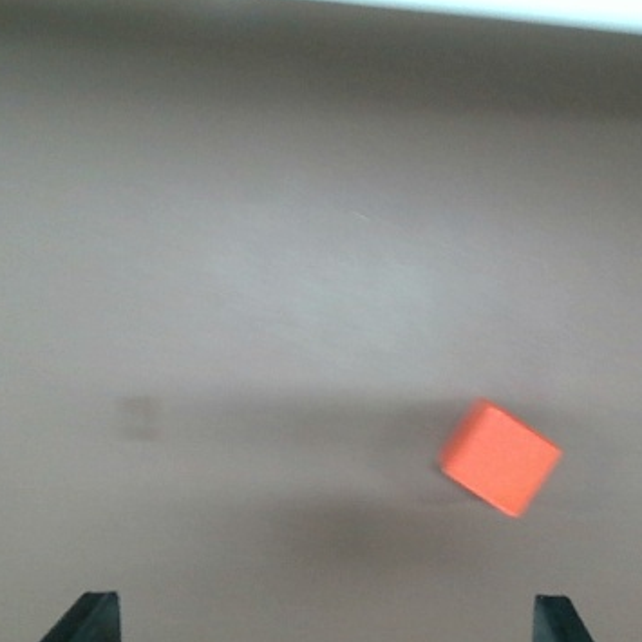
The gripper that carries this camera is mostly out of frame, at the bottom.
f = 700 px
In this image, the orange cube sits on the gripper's right.
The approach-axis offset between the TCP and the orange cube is 25 cm.
